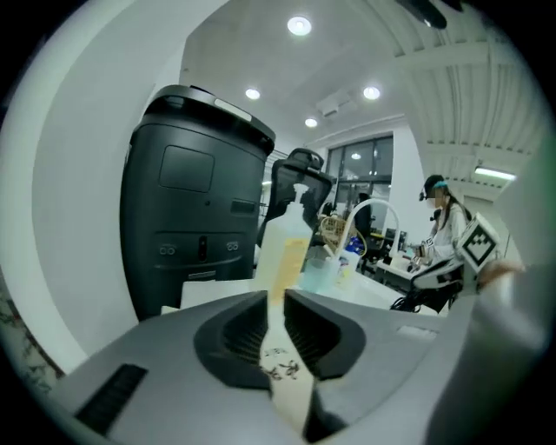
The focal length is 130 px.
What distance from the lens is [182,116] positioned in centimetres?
26.4

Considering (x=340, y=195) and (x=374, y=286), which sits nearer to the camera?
(x=374, y=286)

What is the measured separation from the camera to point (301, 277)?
413 mm

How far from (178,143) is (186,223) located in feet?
0.778

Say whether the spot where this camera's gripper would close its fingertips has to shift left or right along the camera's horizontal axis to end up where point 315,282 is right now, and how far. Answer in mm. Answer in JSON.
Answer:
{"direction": "right", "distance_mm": 117}

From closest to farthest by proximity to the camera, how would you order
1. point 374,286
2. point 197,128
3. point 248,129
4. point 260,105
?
1. point 197,128
2. point 248,129
3. point 374,286
4. point 260,105

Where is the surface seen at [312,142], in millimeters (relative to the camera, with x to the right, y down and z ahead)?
(1711, -3960, 5698)

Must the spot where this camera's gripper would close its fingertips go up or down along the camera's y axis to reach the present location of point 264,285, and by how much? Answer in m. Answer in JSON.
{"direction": "down", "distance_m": 0.087}

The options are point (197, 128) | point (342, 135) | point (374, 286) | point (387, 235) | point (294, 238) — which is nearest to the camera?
point (294, 238)

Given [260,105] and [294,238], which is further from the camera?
[260,105]

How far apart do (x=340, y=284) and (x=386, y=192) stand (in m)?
4.945

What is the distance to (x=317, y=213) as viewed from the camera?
1.058 meters

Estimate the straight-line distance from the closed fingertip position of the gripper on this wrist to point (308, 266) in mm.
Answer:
310

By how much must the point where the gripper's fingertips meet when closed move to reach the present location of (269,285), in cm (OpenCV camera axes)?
(-2.5, 8.2, 16.1)

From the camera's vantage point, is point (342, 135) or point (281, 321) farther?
point (342, 135)

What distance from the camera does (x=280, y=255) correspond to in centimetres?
25.7

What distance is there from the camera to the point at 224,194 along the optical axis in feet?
1.378

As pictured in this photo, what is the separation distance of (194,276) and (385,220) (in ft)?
15.794

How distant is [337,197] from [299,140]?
3272 mm

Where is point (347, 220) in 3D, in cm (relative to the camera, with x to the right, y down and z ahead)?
(23.8, -1.2, 41.0)

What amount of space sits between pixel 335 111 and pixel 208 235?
18.456 feet

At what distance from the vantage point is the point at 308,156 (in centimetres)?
83.5

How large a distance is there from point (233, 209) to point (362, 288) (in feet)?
2.019

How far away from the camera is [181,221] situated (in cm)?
33.8

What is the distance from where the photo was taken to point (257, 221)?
57.9 centimetres

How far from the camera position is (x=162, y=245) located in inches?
12.19

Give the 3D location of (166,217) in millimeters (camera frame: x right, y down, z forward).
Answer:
(-316, -17, 308)
